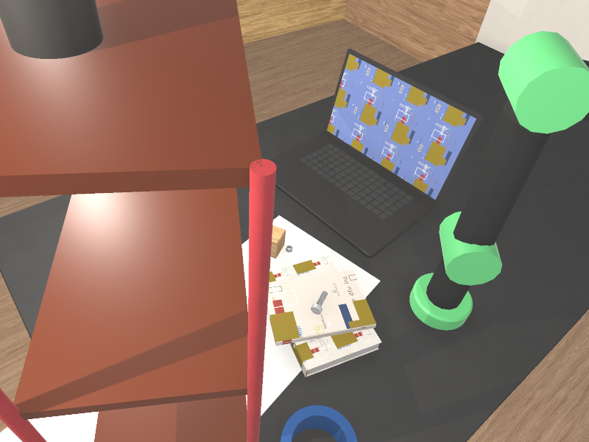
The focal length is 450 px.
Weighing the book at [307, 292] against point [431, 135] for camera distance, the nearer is the book at [307, 292].
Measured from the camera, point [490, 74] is 153cm away.
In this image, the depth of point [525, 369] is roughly 77cm.
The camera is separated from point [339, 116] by 114cm.
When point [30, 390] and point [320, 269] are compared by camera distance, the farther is point [320, 269].
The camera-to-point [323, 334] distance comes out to 74cm.
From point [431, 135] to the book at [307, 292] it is 46cm.
